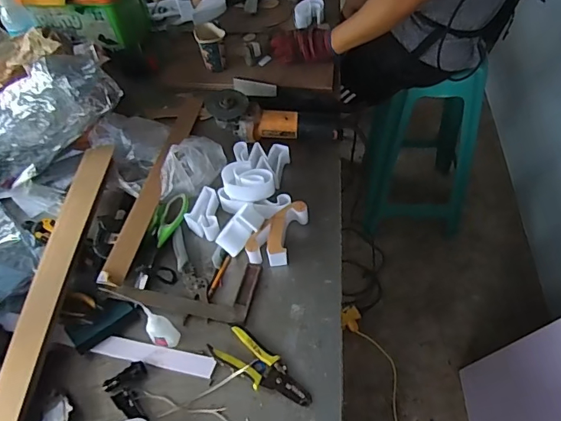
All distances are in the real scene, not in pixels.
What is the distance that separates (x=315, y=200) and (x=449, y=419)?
0.872 m

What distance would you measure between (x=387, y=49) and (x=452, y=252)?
81.7 centimetres

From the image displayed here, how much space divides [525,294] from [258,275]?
1.171m

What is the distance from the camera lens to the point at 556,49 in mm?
1593

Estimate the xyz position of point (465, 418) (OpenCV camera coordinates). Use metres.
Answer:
(0.552, 0.620, 1.271)

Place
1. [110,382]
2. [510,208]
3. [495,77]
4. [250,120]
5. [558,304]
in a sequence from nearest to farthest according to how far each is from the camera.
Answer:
[110,382], [250,120], [558,304], [510,208], [495,77]

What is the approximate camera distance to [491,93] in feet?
6.533

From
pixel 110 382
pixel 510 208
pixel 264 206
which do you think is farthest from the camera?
pixel 510 208

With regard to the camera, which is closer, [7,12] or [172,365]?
[172,365]

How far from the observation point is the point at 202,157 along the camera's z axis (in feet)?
2.956

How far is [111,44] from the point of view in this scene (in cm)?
114.8

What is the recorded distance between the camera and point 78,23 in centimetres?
111.3

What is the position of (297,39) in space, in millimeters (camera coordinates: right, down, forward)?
(46, -417, 1099)

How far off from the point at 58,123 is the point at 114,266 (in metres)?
0.281

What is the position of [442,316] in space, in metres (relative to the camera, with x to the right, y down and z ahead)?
(0.568, 0.371, 1.503)

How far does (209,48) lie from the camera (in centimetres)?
107.5

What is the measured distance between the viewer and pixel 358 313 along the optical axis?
58.25 inches

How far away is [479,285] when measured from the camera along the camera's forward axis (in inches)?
60.66

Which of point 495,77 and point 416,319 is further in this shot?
point 495,77

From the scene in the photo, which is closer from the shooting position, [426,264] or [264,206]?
[264,206]

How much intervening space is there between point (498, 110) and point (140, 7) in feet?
4.966

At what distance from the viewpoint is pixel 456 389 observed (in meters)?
1.310

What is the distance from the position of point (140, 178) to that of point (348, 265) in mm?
952
